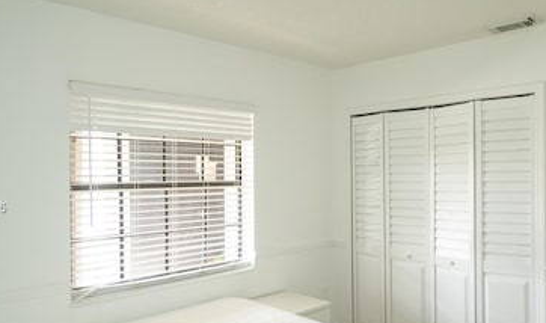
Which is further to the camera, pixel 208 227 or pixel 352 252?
pixel 352 252

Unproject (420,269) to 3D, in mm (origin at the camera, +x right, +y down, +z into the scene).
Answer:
(1117, 820, 3342)

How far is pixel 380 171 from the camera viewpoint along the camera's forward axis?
11.9 ft

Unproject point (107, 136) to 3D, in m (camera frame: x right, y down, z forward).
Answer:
(-0.93, -0.13, 2.67)

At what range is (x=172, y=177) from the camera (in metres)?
2.96

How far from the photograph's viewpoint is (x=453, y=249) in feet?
10.3

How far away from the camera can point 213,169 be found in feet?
10.5

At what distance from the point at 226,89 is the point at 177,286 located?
1.36 m

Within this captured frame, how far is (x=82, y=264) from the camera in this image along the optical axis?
101 inches

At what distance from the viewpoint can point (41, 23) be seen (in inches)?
97.6

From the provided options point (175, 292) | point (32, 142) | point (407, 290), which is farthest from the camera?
point (407, 290)

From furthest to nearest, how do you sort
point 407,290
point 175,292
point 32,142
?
point 407,290, point 175,292, point 32,142

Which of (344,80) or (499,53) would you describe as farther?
(344,80)

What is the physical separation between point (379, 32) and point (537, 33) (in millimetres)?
963

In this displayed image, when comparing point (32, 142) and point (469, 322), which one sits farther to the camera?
point (469, 322)

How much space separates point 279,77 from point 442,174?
1.42m

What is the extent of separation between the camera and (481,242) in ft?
9.83

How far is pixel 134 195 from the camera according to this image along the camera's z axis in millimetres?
2763

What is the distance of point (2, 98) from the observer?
2.33 meters

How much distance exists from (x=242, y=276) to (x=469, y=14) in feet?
7.24

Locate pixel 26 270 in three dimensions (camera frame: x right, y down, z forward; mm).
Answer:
(-1244, 560, 2333)

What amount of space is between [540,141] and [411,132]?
0.92 meters

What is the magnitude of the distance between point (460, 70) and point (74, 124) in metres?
2.48
